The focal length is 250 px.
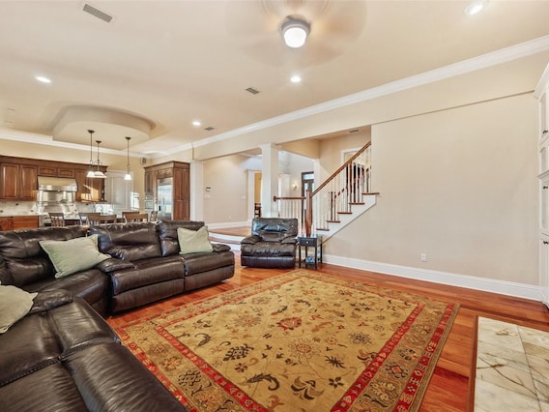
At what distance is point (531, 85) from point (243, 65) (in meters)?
3.62

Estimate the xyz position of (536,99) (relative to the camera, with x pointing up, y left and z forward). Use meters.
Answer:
(1.28, -3.16, 2.89)

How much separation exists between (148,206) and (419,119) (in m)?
8.57

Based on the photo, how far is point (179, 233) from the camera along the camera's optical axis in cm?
383

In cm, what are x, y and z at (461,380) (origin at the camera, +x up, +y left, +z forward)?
(-118, -127, 165)

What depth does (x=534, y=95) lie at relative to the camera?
2888 mm

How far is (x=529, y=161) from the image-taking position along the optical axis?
9.76 ft

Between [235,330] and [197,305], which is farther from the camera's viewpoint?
[197,305]

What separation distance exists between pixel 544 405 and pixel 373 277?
251 centimetres

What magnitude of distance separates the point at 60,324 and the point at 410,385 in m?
2.25

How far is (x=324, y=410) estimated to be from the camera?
144 centimetres

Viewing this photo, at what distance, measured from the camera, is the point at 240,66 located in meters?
3.49

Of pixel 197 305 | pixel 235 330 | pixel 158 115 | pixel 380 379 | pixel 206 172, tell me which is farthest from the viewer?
pixel 206 172

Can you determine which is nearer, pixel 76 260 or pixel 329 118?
pixel 76 260

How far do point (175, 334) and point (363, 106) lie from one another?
4.28m

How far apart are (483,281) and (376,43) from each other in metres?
3.38

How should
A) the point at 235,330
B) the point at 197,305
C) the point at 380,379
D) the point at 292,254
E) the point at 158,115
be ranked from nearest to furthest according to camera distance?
the point at 380,379
the point at 235,330
the point at 197,305
the point at 292,254
the point at 158,115

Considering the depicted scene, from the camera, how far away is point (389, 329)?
7.57 feet

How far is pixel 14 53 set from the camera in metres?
3.27

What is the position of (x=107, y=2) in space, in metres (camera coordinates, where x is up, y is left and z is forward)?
(1.92, 1.57, 2.44)

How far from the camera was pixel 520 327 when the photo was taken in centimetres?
229

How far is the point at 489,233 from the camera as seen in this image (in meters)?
3.24

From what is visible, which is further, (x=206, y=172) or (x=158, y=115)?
(x=206, y=172)
